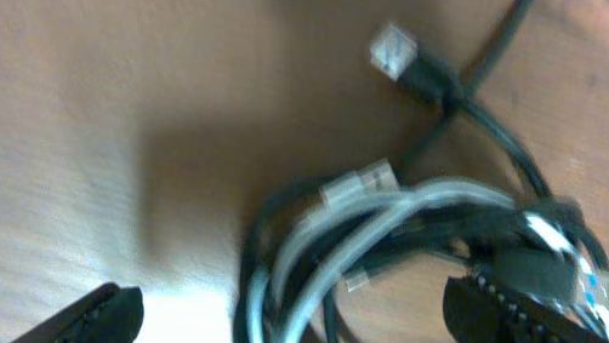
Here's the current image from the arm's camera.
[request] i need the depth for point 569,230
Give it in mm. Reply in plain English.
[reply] Along the camera's viewing axis, point 569,230 is 136 millimetres out.
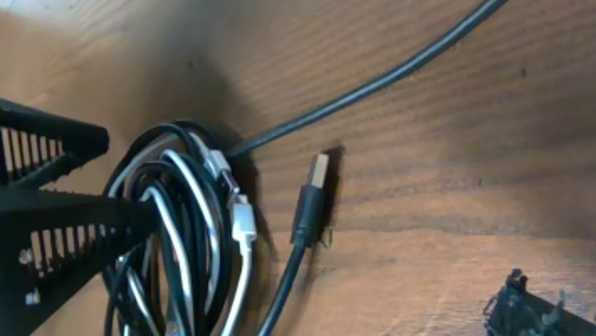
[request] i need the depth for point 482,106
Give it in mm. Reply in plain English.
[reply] Along the camera's viewing axis, point 482,106 is 168 millimetres out.
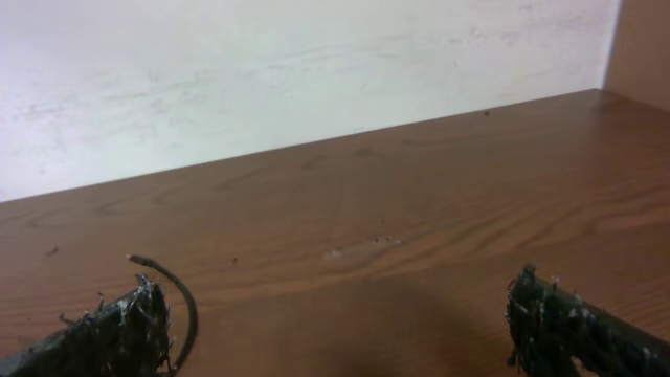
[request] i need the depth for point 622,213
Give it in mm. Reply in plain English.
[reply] Along the camera's viewing axis, point 622,213 is 332 millimetres out.
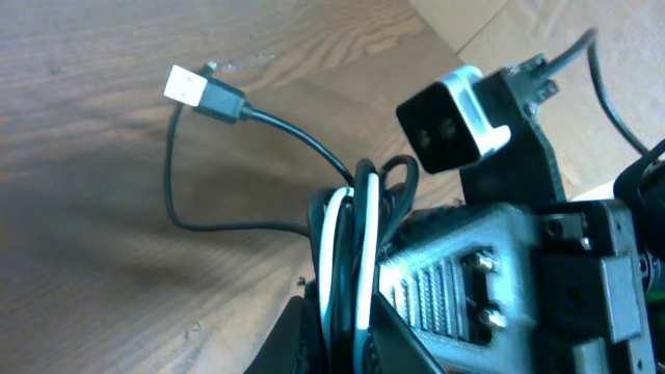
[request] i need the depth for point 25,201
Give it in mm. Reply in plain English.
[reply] Along the camera's viewing axis, point 25,201 is 246 millimetres out.
